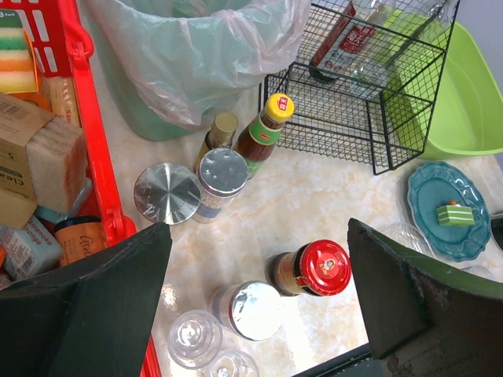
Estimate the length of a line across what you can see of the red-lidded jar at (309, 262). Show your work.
True size ≈ 5.8 cm
Endpoints: (309, 243), (309, 293)
Size in the image = 293 − 243 = 50 px
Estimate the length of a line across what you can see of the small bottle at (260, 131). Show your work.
True size ≈ 4.1 cm
Endpoints: (250, 123), (275, 143)
Size in the image = √((275 − 250)² + (143 − 123)²) = 32 px
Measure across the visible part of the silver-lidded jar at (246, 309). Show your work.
True size ≈ 5.2 cm
Endpoints: (246, 283), (246, 338)
Size in the image = 338 − 283 = 55 px
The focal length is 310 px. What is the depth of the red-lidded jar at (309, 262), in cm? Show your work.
Distance = focal length × true size / size in the image = 310 × 5.8 / 50 = 36.0 cm
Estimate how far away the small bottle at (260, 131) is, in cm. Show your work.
Distance = focal length × true size / size in the image = 310 × 4.1 / 32 = 39.7 cm
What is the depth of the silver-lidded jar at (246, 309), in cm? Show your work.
Distance = focal length × true size / size in the image = 310 × 5.2 / 55 = 29.3 cm
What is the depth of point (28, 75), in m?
0.336
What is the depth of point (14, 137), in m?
0.280
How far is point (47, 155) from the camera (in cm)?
28.7
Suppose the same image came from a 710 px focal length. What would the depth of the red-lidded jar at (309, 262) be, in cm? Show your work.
Distance = focal length × true size / size in the image = 710 × 5.8 / 50 = 82.4 cm
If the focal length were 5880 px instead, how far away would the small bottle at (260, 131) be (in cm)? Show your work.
Distance = focal length × true size / size in the image = 5880 × 4.1 / 32 = 753.4 cm
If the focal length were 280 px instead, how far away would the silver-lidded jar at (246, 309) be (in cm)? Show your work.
Distance = focal length × true size / size in the image = 280 × 5.2 / 55 = 26.5 cm
